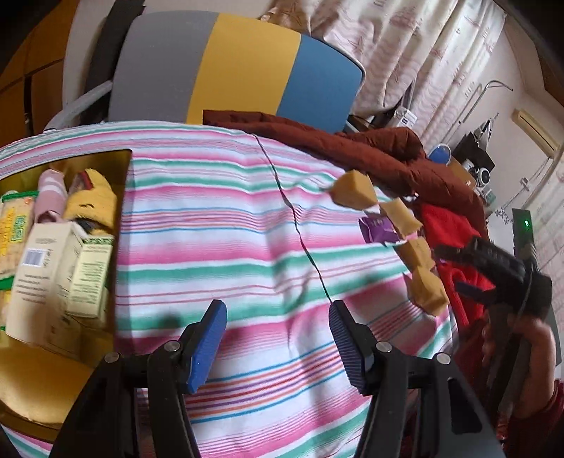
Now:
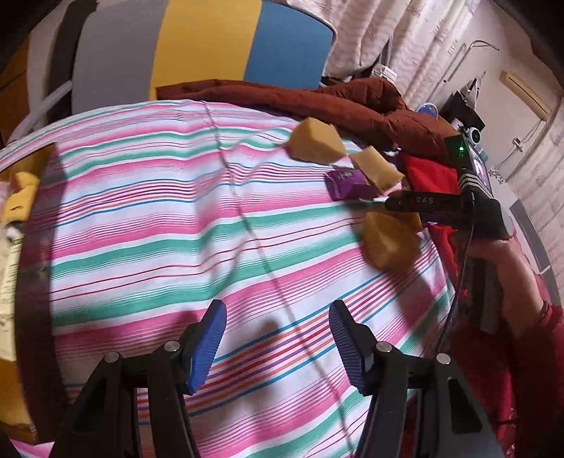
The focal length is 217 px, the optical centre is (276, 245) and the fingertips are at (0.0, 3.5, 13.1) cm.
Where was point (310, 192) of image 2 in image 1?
[350, 235]
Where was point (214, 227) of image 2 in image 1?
[286, 258]
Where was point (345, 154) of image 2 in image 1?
[376, 202]
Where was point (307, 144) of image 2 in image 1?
[350, 194]
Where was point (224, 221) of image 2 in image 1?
[293, 254]
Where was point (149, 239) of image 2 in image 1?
[231, 260]
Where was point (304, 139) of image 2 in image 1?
[348, 189]
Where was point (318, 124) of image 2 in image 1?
[360, 177]
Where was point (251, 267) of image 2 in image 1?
[315, 292]
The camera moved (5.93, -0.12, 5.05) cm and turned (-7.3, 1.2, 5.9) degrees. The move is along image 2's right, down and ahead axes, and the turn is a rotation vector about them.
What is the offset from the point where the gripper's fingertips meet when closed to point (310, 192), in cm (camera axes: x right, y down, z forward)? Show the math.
In image 1: (350, 235)
Lens distortion: too large to triangulate
Depth by eye ≈ 26.0 cm
Right of the camera ≈ 4.1 cm
Down from the camera ≈ -6.5 cm
From the fingertips = (right, down, depth) - fingertips = (4.1, -6.5, 26.0) - (0.0, 3.5, 13.1) = (4.1, -10.0, 12.9) cm
Would the fingertips close on that exact spot? no
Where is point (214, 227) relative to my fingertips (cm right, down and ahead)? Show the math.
In image 1: (286, 258)
Lens distortion: small
Without the rotation = (286, 258) rotated by (7.3, -1.2, -5.9) degrees = (281, 229)
Disparity in x = 281 - 214 = 67 px
Pixels from centre = 281 - 276 = 5 px
Depth = (focal length × move right - pixels from centre × move ahead) / disparity = (217 × 5.93 - 5 × 5.05) / 67 = (1286.81 - 25.25) / 67 = 1261.56 / 67 = 18.8 cm
Right of the camera ≈ -5.6 cm
Down from the camera ≈ -1.6 cm
From the fingertips = (right, down, depth) - fingertips = (-5.6, -1.6, 18.8) - (0.0, 3.5, 13.1) = (-5.6, -5.1, 5.7) cm
Would the fingertips close on that exact spot? no
